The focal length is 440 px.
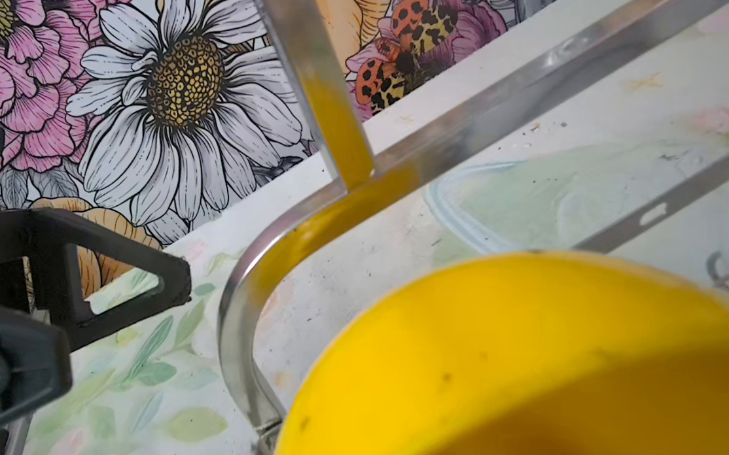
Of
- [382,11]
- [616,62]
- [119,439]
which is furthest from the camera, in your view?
[382,11]

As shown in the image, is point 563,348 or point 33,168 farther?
point 33,168

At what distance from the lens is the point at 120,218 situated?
0.52m

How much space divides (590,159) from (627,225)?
178mm

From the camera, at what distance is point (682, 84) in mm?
378

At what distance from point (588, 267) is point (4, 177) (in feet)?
1.92

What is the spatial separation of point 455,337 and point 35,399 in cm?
9.4

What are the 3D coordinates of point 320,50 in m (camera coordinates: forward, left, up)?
(0.117, 0.012, 0.043)

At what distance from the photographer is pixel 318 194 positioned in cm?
13.9

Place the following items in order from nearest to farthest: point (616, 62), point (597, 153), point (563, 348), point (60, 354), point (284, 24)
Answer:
point (563, 348)
point (60, 354)
point (284, 24)
point (616, 62)
point (597, 153)

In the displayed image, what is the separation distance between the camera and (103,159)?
0.48 meters

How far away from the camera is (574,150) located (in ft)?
1.19

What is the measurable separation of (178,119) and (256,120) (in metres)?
0.10

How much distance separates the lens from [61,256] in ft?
0.59

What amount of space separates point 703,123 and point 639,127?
3.2cm

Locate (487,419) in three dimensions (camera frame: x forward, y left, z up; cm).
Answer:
(5.6, -1.4, -2.2)

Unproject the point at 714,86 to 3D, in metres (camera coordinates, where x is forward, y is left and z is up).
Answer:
(0.363, -0.234, 0.090)

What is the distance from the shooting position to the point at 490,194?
35.9 cm

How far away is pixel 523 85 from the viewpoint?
0.15m

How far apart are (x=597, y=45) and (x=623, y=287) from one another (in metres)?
0.11

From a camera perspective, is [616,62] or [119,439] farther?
[119,439]

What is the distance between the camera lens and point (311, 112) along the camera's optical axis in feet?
0.40

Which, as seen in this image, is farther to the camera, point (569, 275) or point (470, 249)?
point (470, 249)
